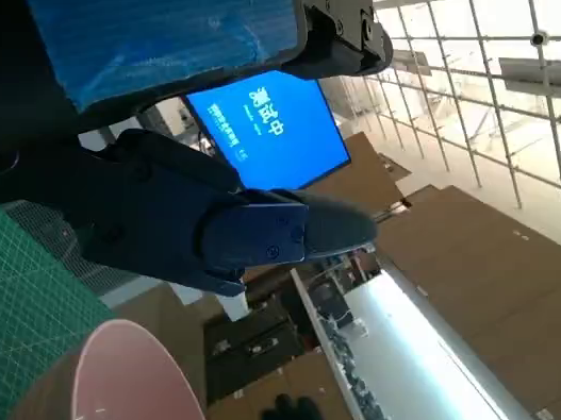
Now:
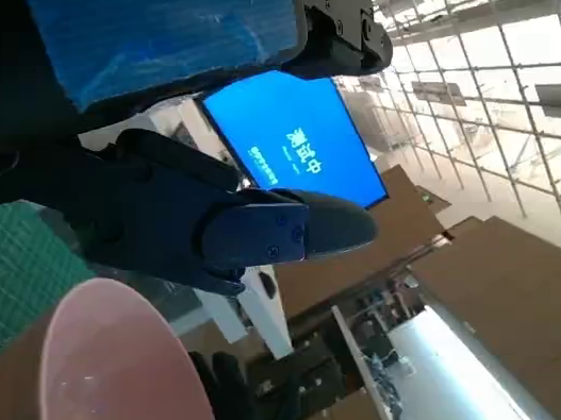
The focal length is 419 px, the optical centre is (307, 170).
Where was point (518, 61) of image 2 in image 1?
[485, 32]
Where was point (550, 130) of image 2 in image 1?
[510, 103]
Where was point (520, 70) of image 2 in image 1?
[485, 42]
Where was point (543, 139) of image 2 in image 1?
[502, 112]
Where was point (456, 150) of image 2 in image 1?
[418, 119]
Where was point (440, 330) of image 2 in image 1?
[394, 293]
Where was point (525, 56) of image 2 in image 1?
[492, 29]
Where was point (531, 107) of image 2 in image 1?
[494, 80]
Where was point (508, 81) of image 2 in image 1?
[473, 52]
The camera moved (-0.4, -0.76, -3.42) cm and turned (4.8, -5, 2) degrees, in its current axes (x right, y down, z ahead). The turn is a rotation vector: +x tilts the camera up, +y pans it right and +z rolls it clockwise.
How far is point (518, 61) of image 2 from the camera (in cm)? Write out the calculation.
In image 1: (485, 32)
Lens distortion: small
Without the rotation = (485, 32) rotated by (-4.8, 5, -2) degrees = (520, 58)
Disparity in y = 58 − 61 = -3 px, too small to triangulate
Depth by eye ≈ 323.7 cm
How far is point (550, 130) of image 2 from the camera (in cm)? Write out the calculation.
In image 1: (510, 103)
Lens distortion: small
Without the rotation = (510, 103) rotated by (-4.8, 5, -2) degrees = (553, 128)
Disparity in x = 553 − 550 = 3 px, too small to triangulate
Depth by eye ≈ 328.5 cm
